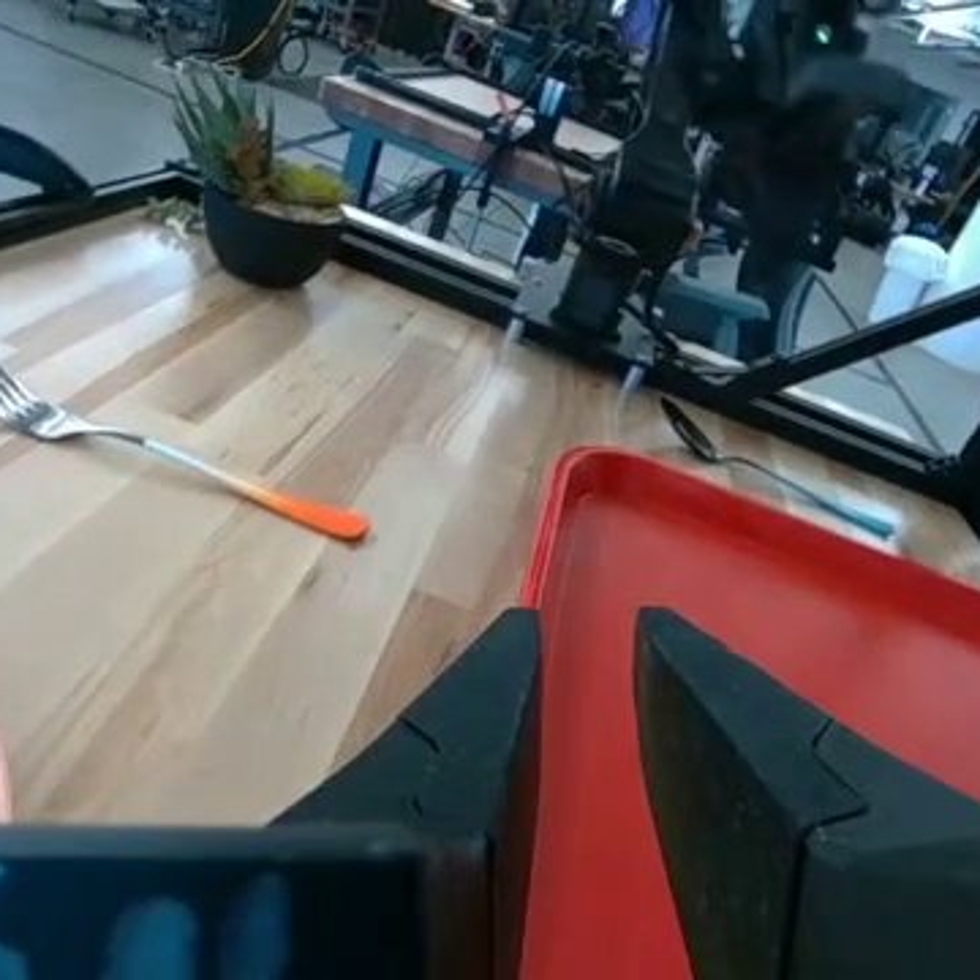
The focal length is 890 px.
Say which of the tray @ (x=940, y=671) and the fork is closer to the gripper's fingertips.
the fork
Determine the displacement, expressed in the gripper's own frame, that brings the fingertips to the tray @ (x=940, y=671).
right: 22.5 cm; down: 20.2 cm; forward: 33.1 cm
